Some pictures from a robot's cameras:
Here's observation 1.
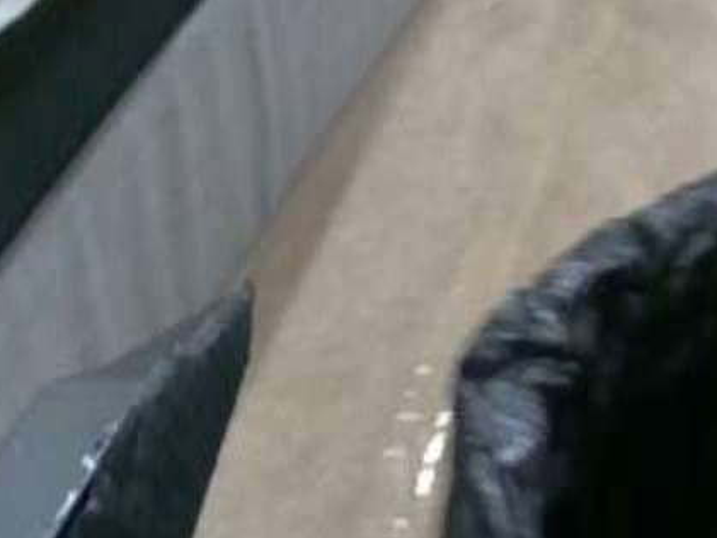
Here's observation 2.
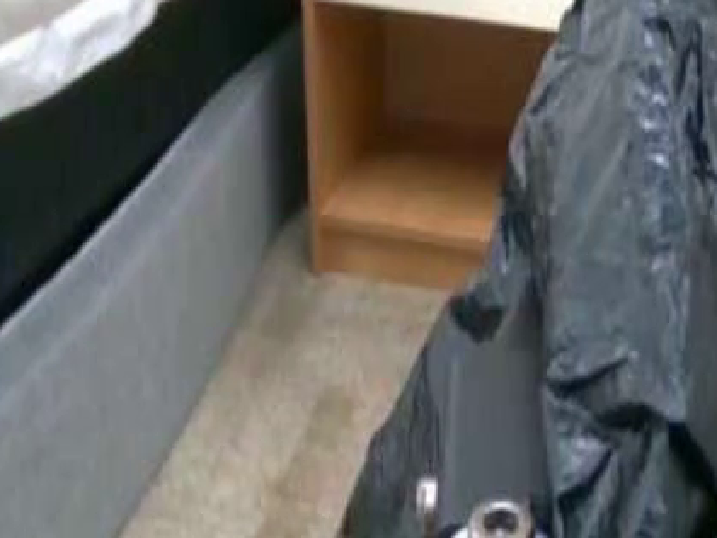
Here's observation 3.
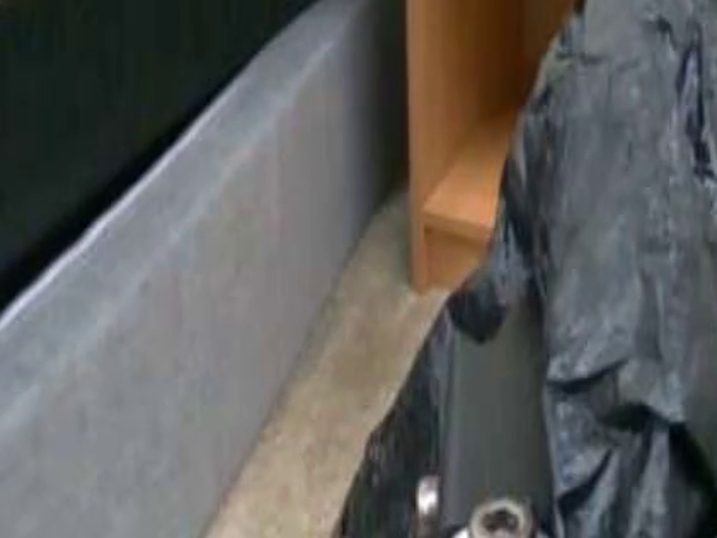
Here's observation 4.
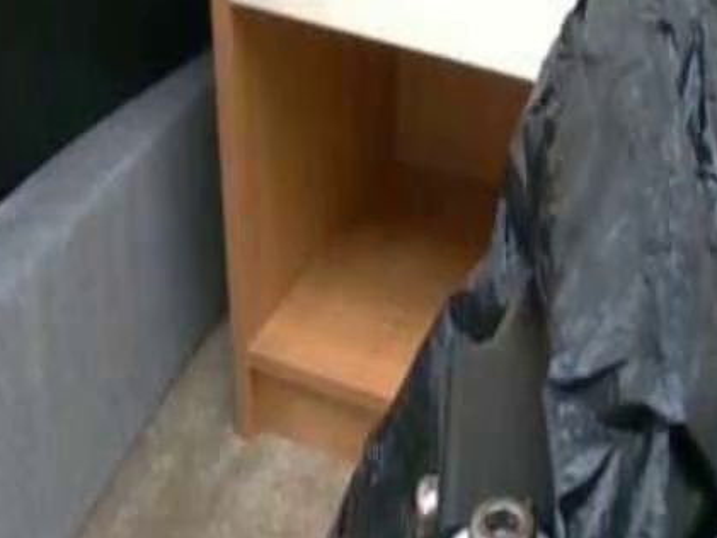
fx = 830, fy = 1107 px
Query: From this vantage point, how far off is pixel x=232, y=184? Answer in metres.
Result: 0.615 m
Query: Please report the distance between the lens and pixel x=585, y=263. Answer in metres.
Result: 0.106 m
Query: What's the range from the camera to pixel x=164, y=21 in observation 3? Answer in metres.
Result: 0.563 m
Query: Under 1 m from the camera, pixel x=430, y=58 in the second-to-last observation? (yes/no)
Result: yes
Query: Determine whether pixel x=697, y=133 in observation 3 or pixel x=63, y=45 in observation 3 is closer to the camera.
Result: pixel x=697, y=133 in observation 3
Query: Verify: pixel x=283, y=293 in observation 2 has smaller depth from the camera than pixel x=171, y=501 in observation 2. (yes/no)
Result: no
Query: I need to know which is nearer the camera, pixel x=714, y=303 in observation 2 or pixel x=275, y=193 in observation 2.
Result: pixel x=714, y=303 in observation 2
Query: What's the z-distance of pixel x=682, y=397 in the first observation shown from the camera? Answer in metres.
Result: 0.318 m
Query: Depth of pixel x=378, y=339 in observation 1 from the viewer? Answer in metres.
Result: 0.633 m
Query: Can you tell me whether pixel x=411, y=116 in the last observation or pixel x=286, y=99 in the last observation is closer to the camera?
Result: pixel x=286, y=99 in the last observation
